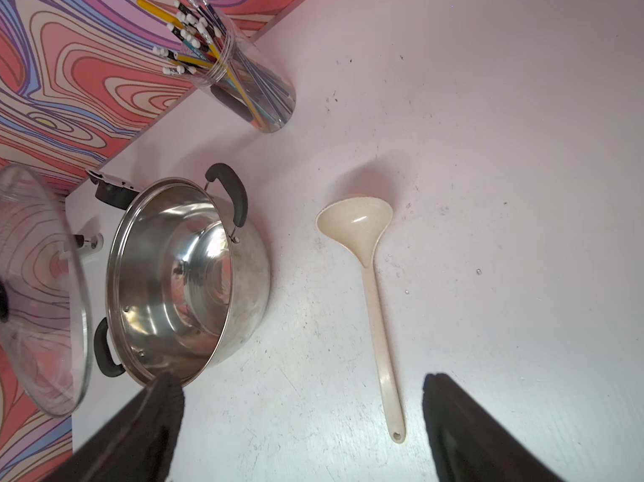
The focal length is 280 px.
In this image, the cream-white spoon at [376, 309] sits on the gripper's right.
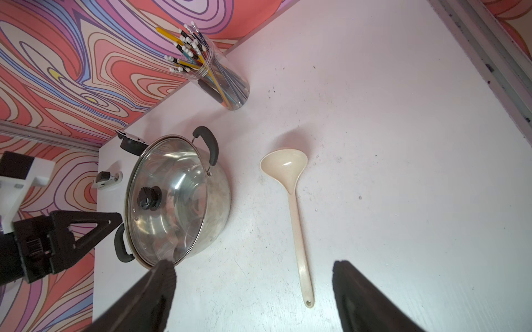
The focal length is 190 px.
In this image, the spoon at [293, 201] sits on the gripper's right.
